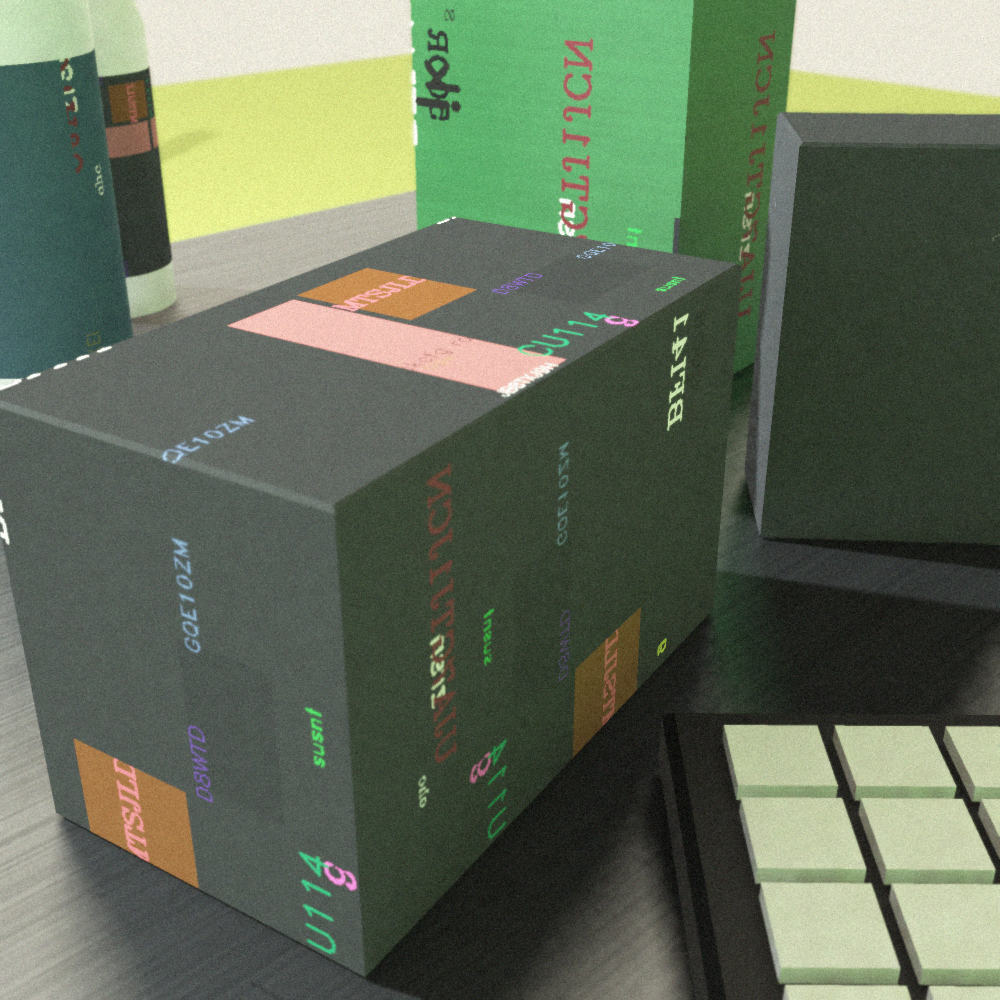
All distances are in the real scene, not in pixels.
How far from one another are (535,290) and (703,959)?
0.119 metres

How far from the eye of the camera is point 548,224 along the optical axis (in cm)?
39.0

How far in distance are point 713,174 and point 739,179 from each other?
0.017 m

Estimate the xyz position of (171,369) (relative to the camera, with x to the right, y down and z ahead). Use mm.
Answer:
(-51, -20, 200)

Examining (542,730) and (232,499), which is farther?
(542,730)

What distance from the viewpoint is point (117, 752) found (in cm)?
20.8

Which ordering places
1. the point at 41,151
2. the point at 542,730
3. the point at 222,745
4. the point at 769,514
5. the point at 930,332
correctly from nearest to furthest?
1. the point at 222,745
2. the point at 542,730
3. the point at 930,332
4. the point at 769,514
5. the point at 41,151

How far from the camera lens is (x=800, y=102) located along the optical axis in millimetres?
4705

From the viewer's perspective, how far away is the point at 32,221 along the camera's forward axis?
0.357 metres

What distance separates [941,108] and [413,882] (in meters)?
4.889

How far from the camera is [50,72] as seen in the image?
346mm

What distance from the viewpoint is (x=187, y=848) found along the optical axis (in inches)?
8.15

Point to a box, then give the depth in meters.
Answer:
[365, 559], 0.166 meters

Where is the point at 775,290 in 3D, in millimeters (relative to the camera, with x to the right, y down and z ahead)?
(65, -49, 303)

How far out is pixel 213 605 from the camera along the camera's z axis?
0.179 m

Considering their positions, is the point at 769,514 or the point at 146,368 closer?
the point at 146,368

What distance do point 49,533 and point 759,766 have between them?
11.8cm

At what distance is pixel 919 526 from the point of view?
31.3 centimetres
